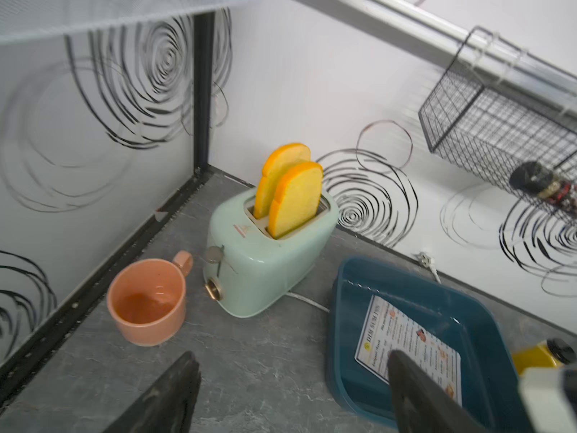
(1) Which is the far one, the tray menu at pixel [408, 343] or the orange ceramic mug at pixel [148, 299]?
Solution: The tray menu is farther.
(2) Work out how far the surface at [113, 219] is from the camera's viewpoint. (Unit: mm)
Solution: That's 443 mm.
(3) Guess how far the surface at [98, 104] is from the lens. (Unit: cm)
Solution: That's 33.6 cm.
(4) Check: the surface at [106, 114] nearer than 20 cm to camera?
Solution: No
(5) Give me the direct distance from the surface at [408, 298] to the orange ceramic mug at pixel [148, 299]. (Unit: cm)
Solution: Around 50.5 cm, point to point.
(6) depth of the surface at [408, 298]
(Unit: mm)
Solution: About 523 mm.
